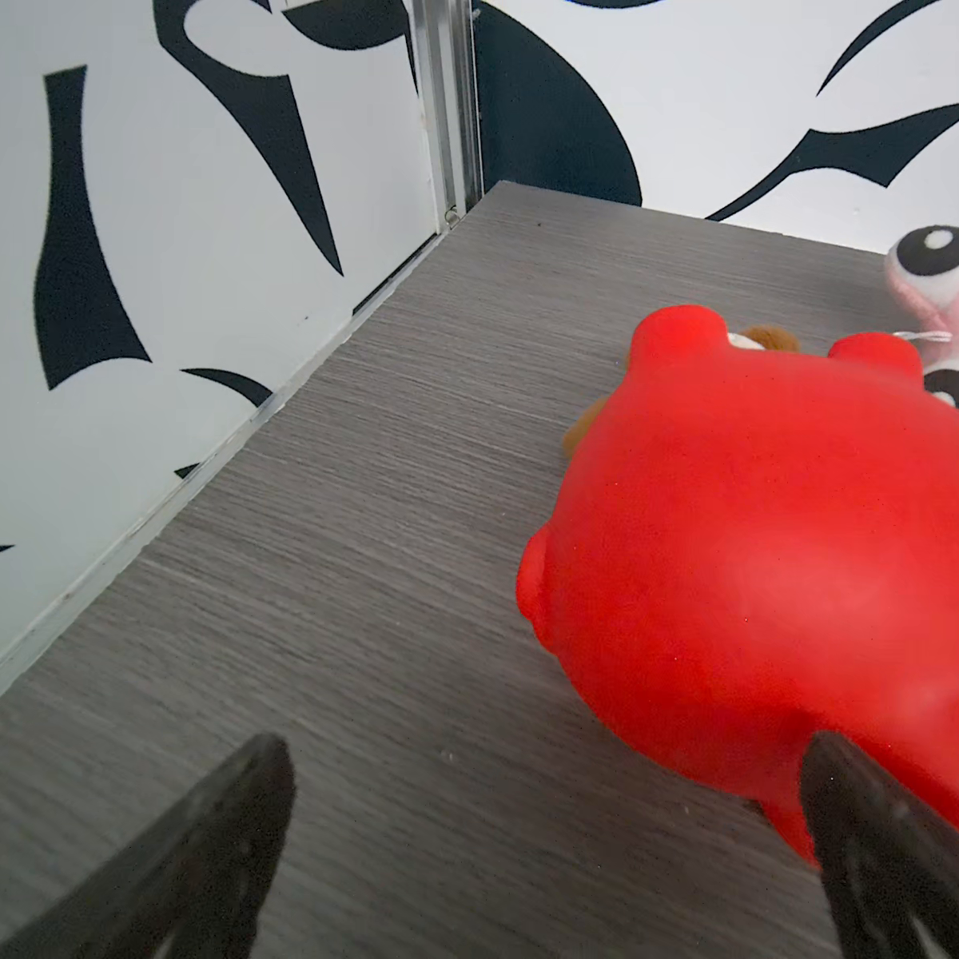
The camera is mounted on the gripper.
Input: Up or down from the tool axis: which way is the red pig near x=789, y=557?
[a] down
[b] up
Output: b
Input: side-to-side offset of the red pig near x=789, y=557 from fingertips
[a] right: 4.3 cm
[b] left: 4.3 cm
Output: a
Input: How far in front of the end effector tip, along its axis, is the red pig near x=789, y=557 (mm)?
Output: 12 mm
